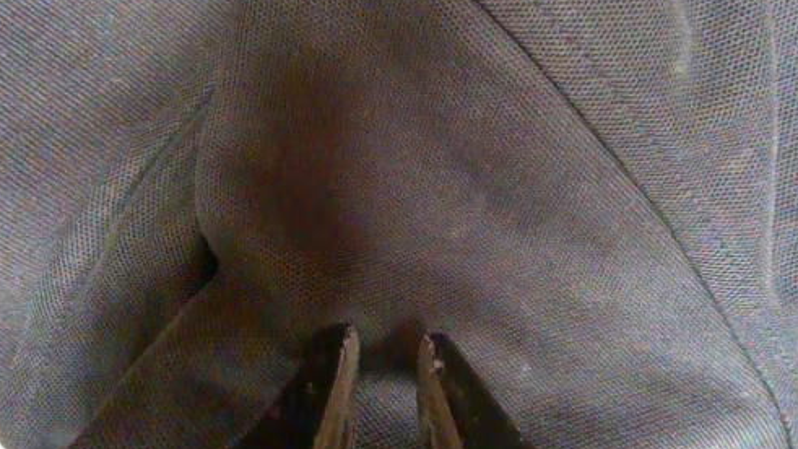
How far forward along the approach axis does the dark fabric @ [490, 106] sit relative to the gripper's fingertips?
25 mm
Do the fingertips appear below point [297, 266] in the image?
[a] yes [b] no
a
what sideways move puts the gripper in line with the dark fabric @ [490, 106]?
right 19 mm
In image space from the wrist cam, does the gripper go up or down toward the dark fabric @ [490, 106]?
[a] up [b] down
a
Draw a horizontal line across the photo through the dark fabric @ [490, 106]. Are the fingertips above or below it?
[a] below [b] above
a
